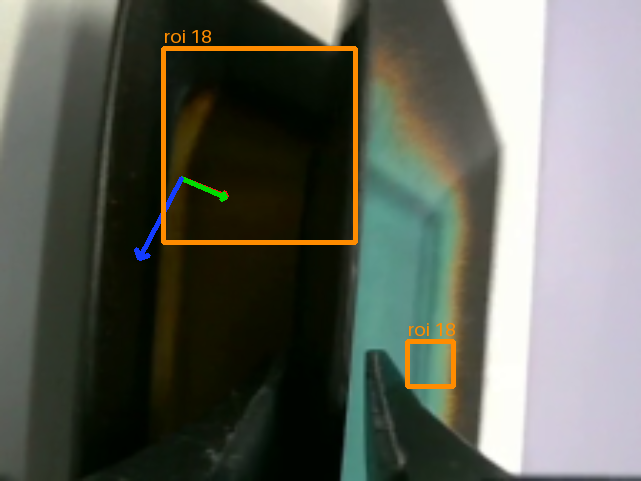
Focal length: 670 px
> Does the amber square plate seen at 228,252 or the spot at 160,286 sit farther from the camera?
The amber square plate seen at 228,252.
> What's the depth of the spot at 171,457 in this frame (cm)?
8.9 centimeters.
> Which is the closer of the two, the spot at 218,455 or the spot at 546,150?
The spot at 218,455.
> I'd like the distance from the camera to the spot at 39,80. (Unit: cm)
13.2 centimeters.
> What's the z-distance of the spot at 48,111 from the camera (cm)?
13.3 centimeters.
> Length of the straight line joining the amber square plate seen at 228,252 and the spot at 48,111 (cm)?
5.0 centimeters.
